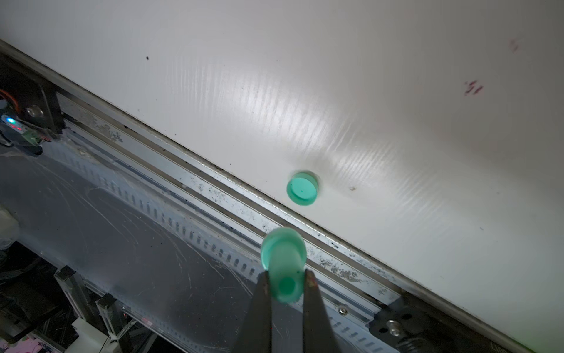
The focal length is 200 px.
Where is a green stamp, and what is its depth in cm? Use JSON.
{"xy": [283, 262], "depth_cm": 10.4}
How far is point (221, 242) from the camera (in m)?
0.23
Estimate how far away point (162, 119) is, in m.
0.18
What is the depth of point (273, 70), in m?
0.14
